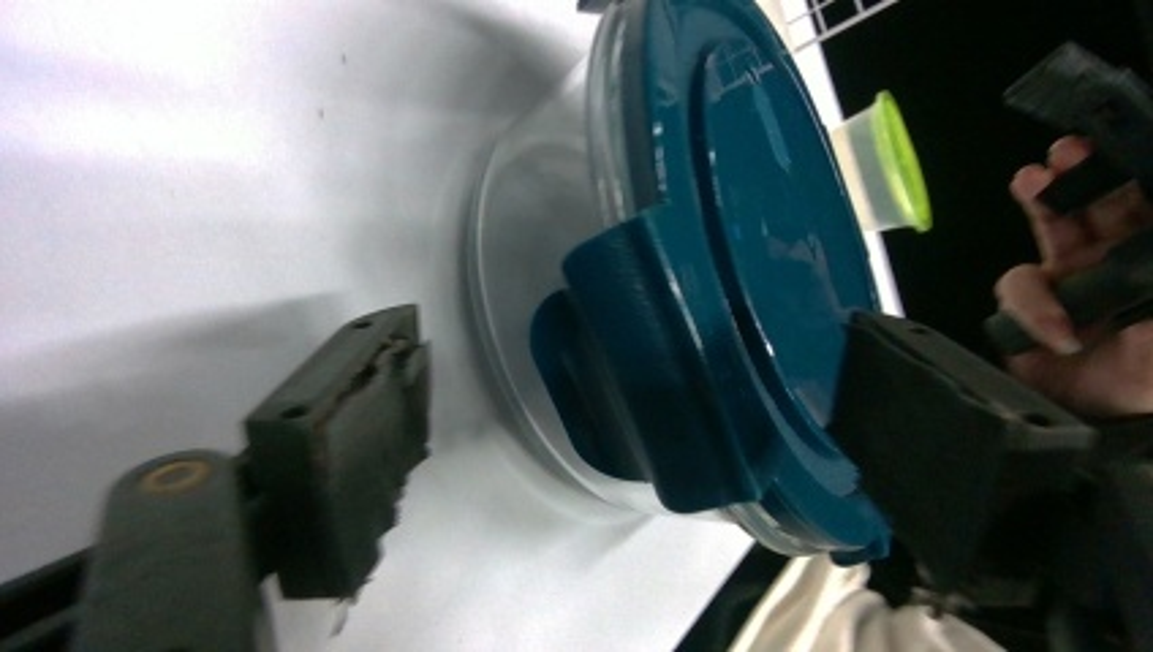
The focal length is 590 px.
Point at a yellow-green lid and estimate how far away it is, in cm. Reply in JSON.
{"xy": [887, 164], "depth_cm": 39.1}
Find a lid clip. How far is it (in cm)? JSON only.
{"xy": [640, 357], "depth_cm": 8.8}
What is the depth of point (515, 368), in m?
0.15
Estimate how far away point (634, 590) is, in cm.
17.3
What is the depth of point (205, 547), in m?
0.05
